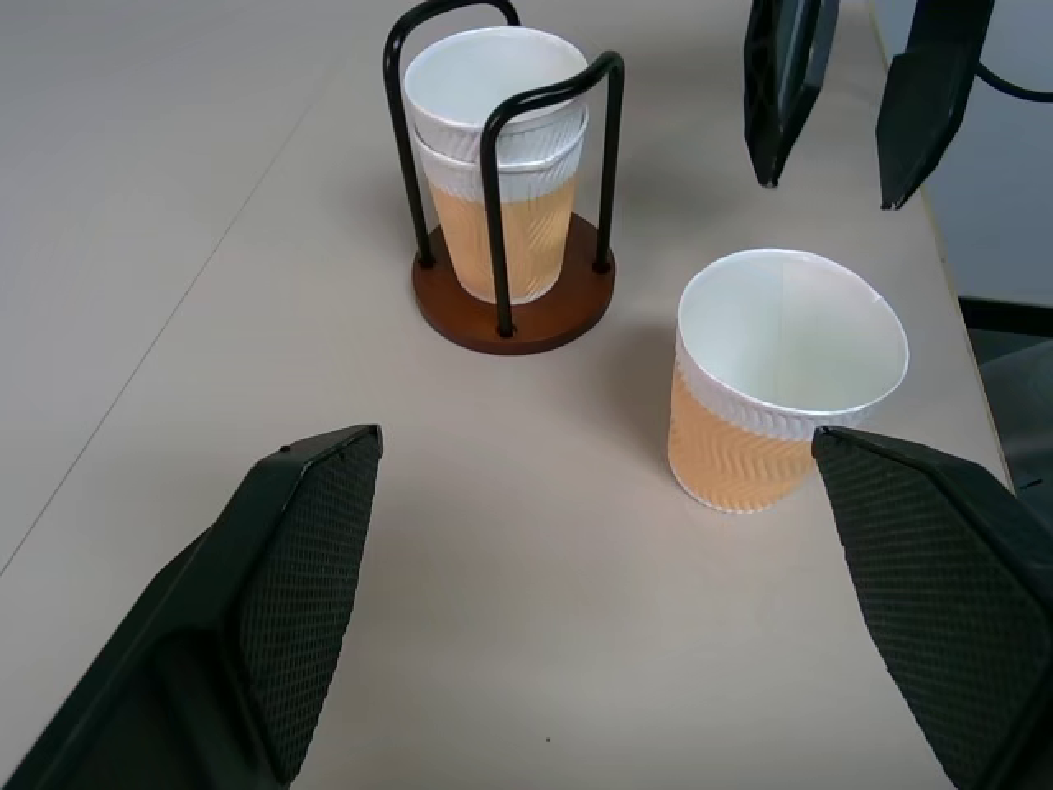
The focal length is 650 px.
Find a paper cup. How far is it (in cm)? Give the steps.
Location: (792, 346)
Edges: (669, 458), (853, 274)
Span in pixels = √((853 − 669)² + (458 − 274)²) = 260 px
True span ≈ 9.2 cm
Depth = focal length × true span ÷ span in pixels = 650 × 9.2 ÷ 260 = 23.0 cm
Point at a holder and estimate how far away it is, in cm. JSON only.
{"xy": [568, 311], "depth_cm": 30.9}
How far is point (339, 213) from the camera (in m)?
0.367
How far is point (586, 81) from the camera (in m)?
0.218
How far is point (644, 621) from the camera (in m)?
0.236
